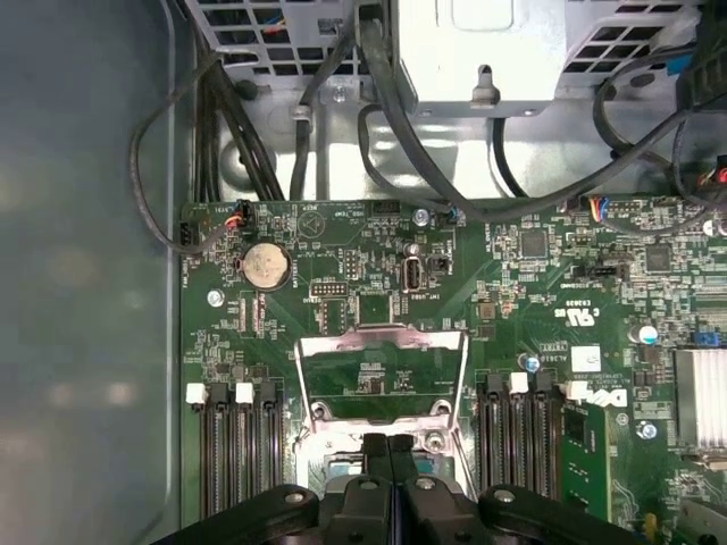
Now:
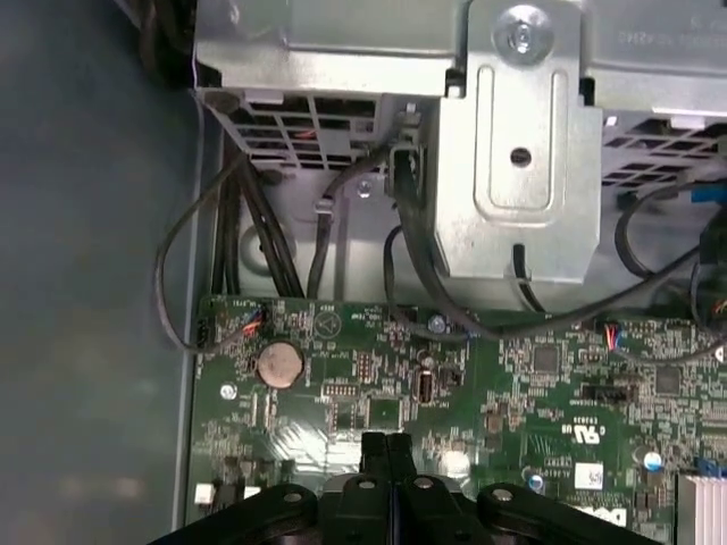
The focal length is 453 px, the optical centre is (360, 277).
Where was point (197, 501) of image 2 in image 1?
[189, 401]
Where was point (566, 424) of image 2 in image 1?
[559, 308]
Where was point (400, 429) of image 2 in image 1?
[392, 323]
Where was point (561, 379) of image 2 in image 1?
[551, 263]
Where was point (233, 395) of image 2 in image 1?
[220, 302]
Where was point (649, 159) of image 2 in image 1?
[618, 19]
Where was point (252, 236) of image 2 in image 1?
[232, 150]
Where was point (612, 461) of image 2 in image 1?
[608, 342]
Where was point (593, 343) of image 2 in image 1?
[580, 225]
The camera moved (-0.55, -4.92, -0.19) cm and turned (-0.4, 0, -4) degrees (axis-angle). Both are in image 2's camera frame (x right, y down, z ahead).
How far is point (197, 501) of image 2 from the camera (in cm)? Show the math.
Same point in image 1: (189, 401)
Lens distortion: small
Without the rotation = (189, 401) rotated by (0.4, 0, 4) degrees = (181, 385)
Shift in y = 385 - 501 = -116 px
Pixels from centre = 385 - 277 = 108 px
Depth = (focal length · move down - pixels from centre · move ahead) / shift = (453 · (-4.92) - 108 · (-0.19)) / (-116) = (-2228.76 - (-20.52)) / (-116) = -2208.24 / (-116) = 19.0 cm
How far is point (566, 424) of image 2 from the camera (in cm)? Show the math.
Same point in image 1: (559, 308)
Lens distortion: small
Without the rotation = (559, 308) rotated by (0.4, 0, 4) degrees = (556, 319)
Shift in y = 319 - 424 = -105 px
Pixels from centre = 319 - 277 = 42 px
Depth = (focal length · move down - pixels from centre · move ahead) / shift = (453 · (-4.92) - 42 · (-0.19)) / (-105) = (-2228.76 - (-7.98)) / (-105) = -2220.78 / (-105) = 21.2 cm
